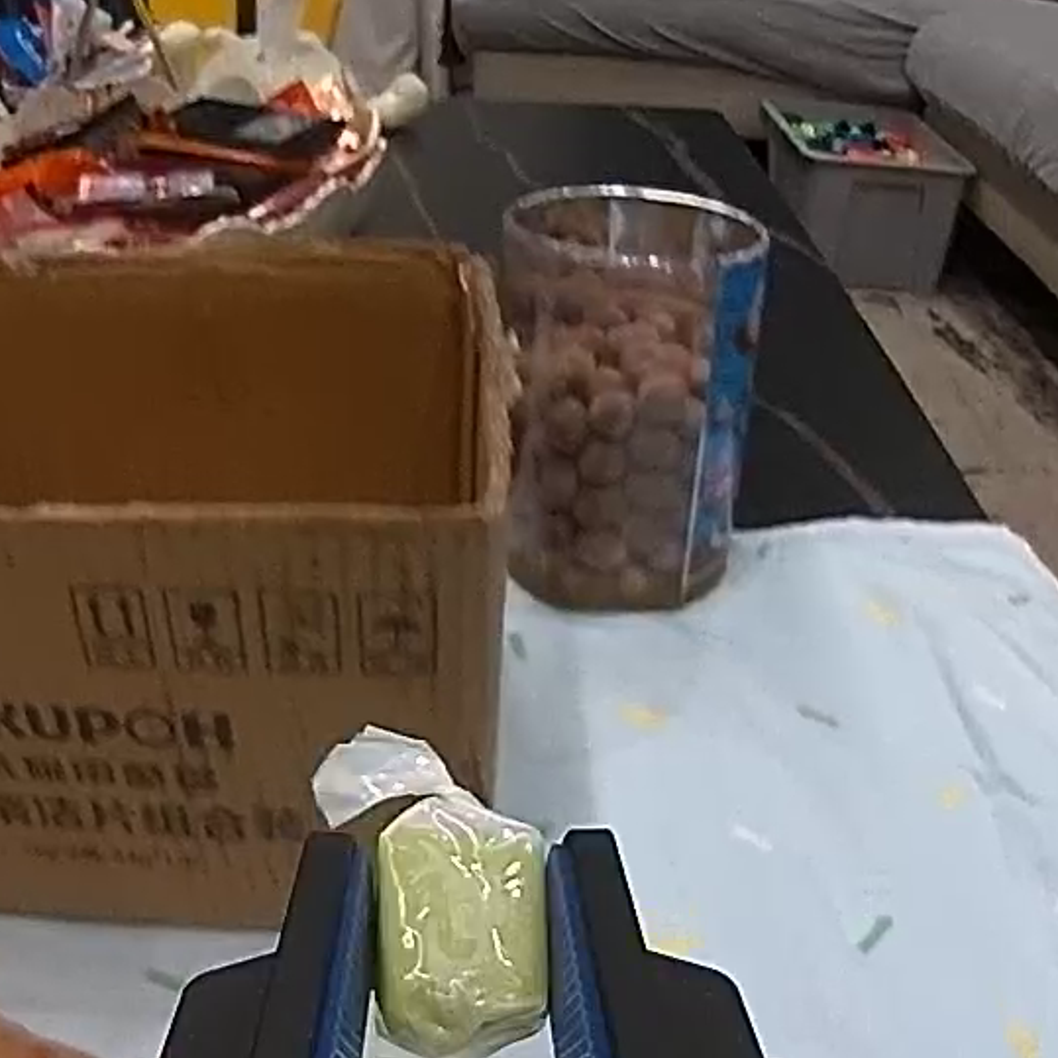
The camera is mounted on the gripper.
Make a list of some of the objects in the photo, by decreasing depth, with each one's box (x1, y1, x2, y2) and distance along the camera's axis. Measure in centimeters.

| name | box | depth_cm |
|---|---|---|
| gray storage box | [764, 102, 970, 289] | 163.6 |
| clear plastic jar | [503, 186, 769, 608] | 39.8 |

